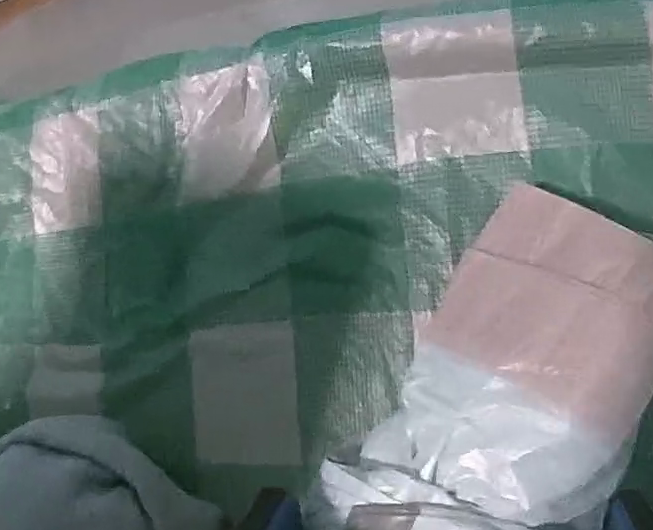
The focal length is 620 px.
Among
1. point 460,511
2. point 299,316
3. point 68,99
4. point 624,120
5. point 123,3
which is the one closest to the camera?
point 460,511

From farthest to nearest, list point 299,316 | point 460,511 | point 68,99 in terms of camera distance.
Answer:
point 68,99 > point 299,316 > point 460,511

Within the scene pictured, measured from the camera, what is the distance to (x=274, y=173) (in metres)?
0.151

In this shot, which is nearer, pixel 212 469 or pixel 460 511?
pixel 460 511

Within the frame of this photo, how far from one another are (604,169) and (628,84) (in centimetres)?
2.1

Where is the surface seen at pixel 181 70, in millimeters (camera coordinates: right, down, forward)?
(-41, -53, 159)

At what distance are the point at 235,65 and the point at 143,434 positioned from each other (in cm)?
9.9

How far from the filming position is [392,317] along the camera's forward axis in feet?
0.458

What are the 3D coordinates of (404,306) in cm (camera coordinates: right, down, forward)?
(1.8, 0.9, 13.9)

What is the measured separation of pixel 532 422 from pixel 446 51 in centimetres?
8.6

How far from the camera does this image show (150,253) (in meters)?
0.164

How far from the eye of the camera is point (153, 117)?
16.3 cm

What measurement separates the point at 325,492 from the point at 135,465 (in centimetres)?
4.6

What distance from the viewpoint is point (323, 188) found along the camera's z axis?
0.482ft

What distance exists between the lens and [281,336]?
149mm

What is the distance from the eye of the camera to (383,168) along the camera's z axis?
0.141m

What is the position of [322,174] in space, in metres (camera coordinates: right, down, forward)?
(-0.001, -0.022, 0.147)

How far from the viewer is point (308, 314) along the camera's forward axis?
5.79 inches

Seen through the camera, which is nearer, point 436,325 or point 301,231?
point 436,325

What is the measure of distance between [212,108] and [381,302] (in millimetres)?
67

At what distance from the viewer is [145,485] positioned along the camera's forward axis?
12.6cm

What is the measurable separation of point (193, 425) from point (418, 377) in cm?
7.1

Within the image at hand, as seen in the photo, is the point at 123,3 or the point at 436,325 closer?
the point at 436,325
